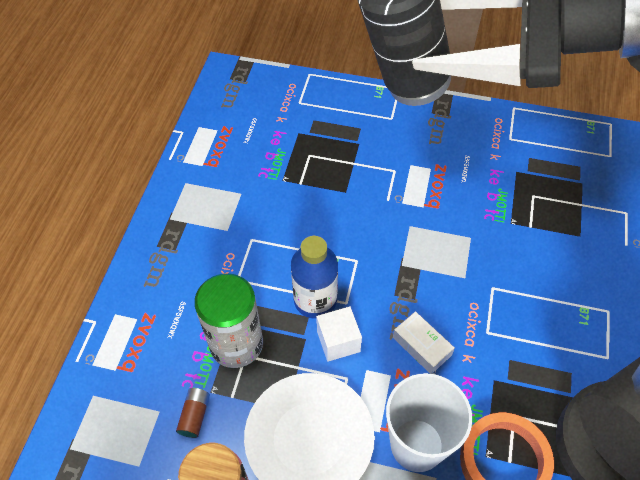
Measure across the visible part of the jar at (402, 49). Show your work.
Actual span ≈ 7.7 cm
Endpoints: (375, 55), (447, 41)
Span in pixels = √((447 - 375)² + (55 - 41)²) = 73 px
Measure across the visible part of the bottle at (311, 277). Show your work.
Actual span ≈ 5.2 cm
Endpoints: (292, 277), (337, 277)
Span in pixels = 337 - 292 = 45 px
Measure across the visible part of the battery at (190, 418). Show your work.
Actual span ≈ 5.3 cm
Endpoints: (186, 436), (199, 389)
Span in pixels = √((199 - 186)² + (436 - 389)²) = 49 px
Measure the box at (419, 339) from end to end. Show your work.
Actual span ≈ 6.6 cm
Endpoints: (402, 323), (443, 361)
Span in pixels = √((443 - 402)² + (361 - 323)²) = 56 px
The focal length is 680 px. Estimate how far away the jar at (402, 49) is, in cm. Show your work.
Depth = focal length · actual span / span in pixels = 680 · 7.7 / 73 = 71.7 cm
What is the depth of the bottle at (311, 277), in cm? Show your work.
Depth = focal length · actual span / span in pixels = 680 · 5.2 / 45 = 78.6 cm
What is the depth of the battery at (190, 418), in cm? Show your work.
Depth = focal length · actual span / span in pixels = 680 · 5.3 / 49 = 73.6 cm
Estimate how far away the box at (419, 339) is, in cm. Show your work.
Depth = focal length · actual span / span in pixels = 680 · 6.6 / 56 = 80.1 cm
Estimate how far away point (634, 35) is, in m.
0.63
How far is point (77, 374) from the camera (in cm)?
82.3
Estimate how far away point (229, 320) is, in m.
0.73
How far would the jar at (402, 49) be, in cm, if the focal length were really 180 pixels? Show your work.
Depth = focal length · actual span / span in pixels = 180 · 7.7 / 73 = 19.0 cm
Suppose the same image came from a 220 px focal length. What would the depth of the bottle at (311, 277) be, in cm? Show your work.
Depth = focal length · actual span / span in pixels = 220 · 5.2 / 45 = 25.4 cm
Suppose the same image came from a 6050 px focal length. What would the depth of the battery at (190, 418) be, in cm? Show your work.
Depth = focal length · actual span / span in pixels = 6050 · 5.3 / 49 = 654.4 cm
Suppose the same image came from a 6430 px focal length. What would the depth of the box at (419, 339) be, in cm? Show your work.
Depth = focal length · actual span / span in pixels = 6430 · 6.6 / 56 = 757.8 cm
